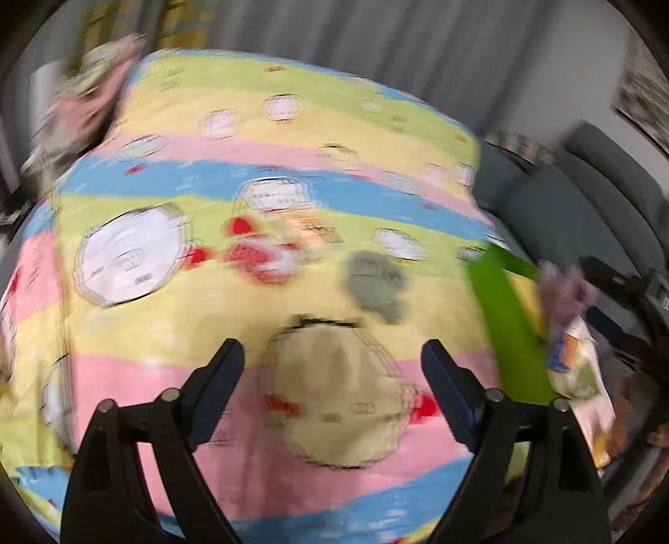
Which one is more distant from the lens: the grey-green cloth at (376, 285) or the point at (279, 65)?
point at (279, 65)
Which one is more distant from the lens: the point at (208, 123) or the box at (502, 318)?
point at (208, 123)
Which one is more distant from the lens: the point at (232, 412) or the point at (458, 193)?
point at (458, 193)
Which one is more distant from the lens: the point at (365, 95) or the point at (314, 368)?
point at (365, 95)
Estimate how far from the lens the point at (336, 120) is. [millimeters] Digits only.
529
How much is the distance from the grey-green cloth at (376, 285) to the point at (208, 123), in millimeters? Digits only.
486
